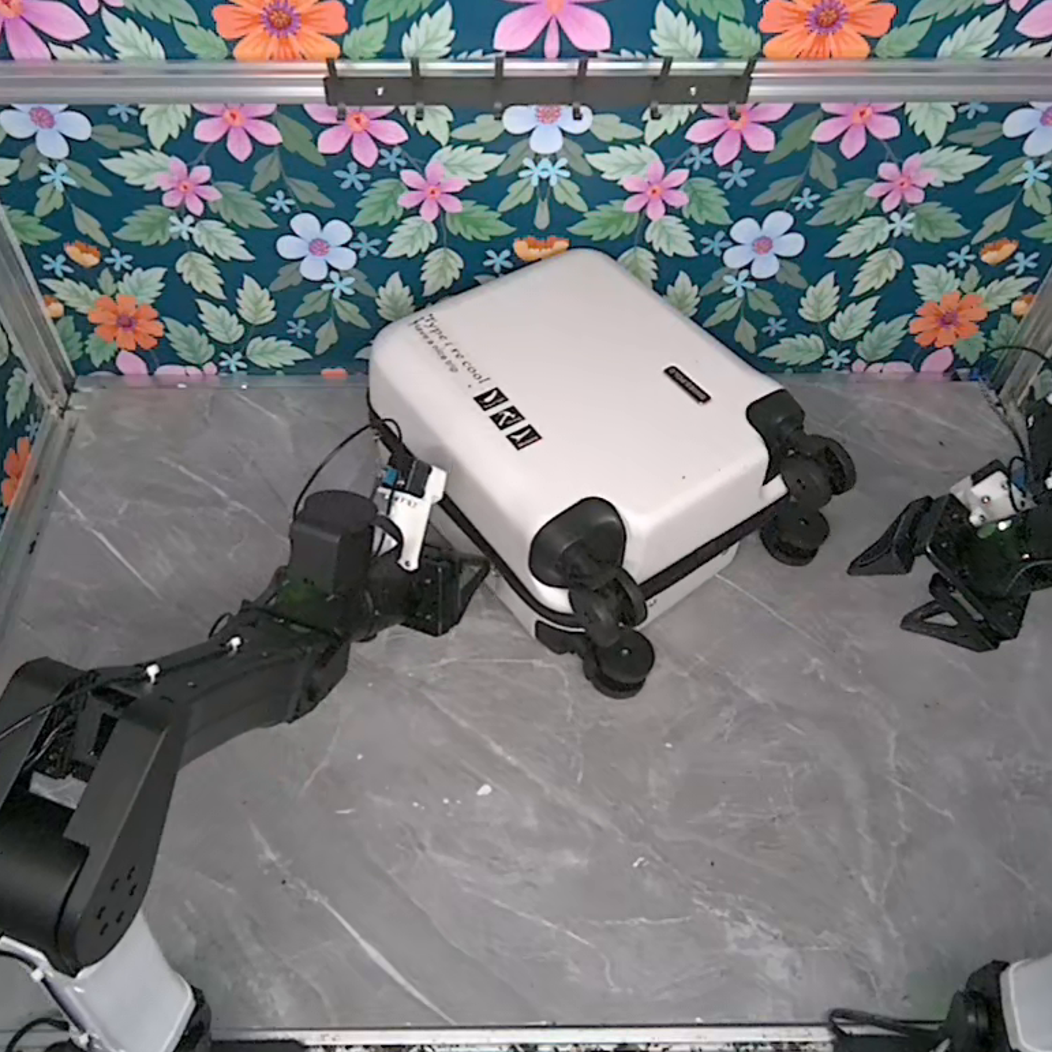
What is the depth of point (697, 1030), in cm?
77.9
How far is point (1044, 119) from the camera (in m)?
0.996
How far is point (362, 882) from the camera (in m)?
0.859
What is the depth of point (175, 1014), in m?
0.640
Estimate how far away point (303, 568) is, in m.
0.733
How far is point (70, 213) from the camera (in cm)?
107.6
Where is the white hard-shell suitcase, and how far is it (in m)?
(579, 426), 0.901 m
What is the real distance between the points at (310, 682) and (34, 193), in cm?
66.5
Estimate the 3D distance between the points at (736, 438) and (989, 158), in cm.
43.9
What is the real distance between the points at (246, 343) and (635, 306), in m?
0.487
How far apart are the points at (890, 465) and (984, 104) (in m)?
0.390
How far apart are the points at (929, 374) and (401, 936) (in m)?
0.923
